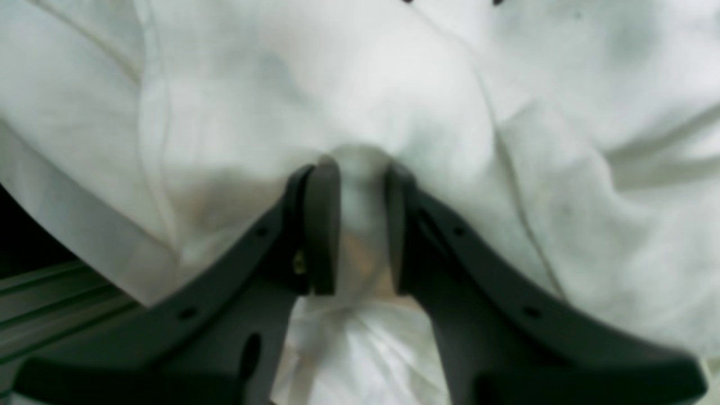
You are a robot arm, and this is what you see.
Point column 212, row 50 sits 0.12 metres from the camera.
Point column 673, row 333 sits 0.12 metres from the camera.
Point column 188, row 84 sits 0.12 metres from the camera.
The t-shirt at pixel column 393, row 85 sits 0.12 metres from the camera.
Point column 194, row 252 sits 0.13 metres from the camera.
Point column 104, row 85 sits 0.14 metres from the camera.
